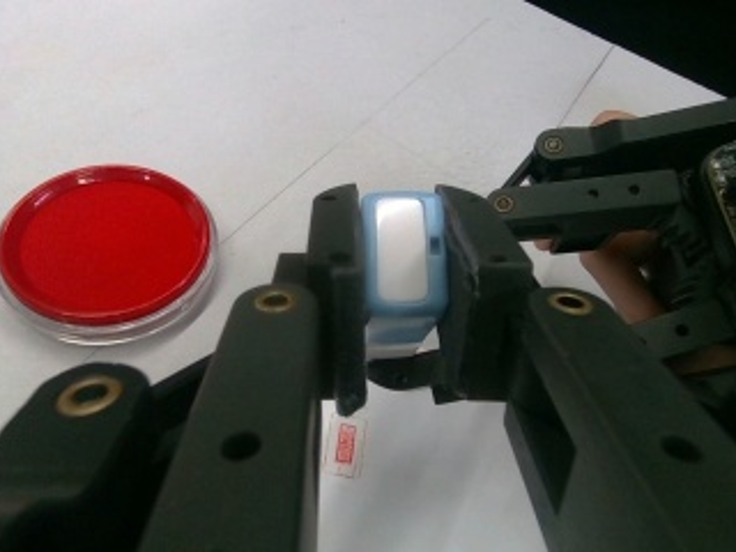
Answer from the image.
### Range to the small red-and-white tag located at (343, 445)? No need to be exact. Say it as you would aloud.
one hundred eighty-one millimetres

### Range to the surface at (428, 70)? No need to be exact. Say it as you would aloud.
three hundred thirty-one millimetres

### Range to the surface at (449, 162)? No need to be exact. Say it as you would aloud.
two hundred eighty-three millimetres

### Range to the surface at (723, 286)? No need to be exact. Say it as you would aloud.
one hundred twenty-one millimetres

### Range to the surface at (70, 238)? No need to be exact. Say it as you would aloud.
one hundred eighty-eight millimetres

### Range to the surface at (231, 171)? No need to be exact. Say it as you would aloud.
two hundred forty-two millimetres

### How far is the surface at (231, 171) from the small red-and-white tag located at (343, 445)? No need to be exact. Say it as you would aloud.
one hundred forty-one millimetres

